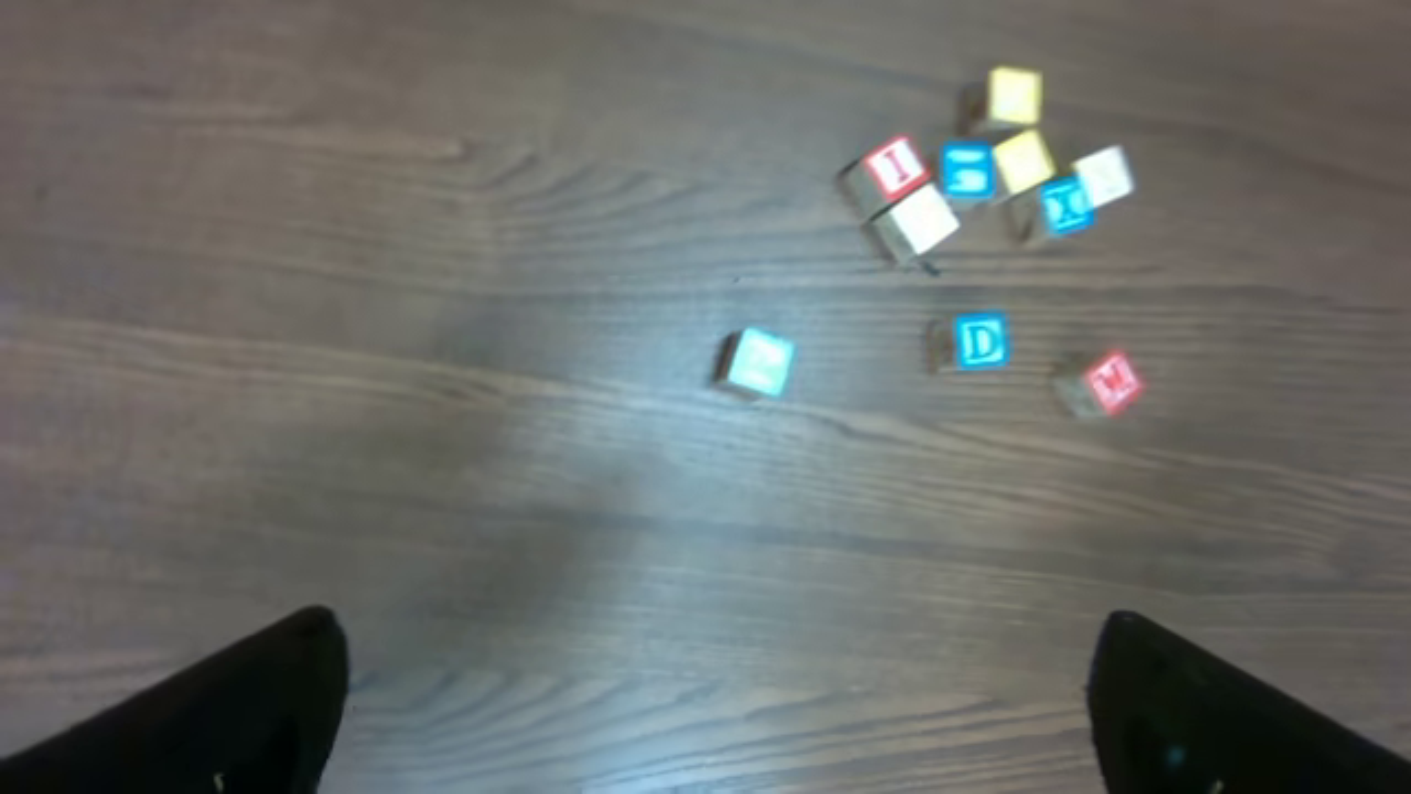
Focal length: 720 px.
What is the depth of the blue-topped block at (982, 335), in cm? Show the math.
True size ≈ 3.2 cm
Edge pixels: (982, 314), (982, 369)
Size in pixels = 369 - 314 = 55 px
Distance = focal length × true size / size in pixels = 720 × 3.2 / 55 = 41.9 cm
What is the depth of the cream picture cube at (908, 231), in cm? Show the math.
True size ≈ 4.0 cm
Edge pixels: (887, 246), (947, 205)
Size in pixels = √((947 - 887)² + (246 - 205)²) = 73 px
Distance = focal length × true size / size in pixels = 720 × 4.0 / 73 = 39.5 cm
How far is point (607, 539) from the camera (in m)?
0.396
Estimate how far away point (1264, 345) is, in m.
0.481
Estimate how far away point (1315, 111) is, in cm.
49.6
